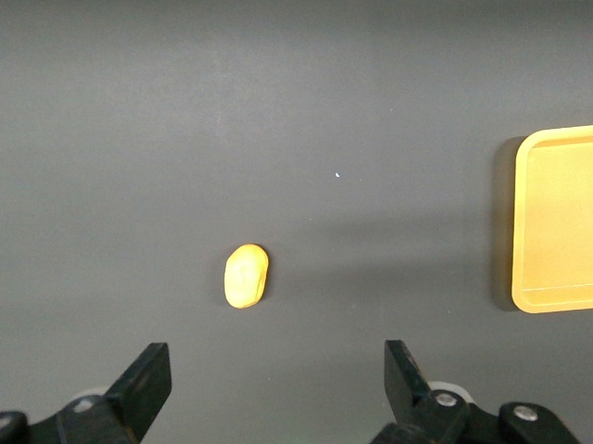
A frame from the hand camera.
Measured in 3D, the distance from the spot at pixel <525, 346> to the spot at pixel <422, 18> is 51.1cm.
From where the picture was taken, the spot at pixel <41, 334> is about 58.0cm away.
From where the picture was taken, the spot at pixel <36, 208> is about 53.8cm away.
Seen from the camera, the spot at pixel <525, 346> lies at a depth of 56.8cm.
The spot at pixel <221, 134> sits 51.2cm from the camera.
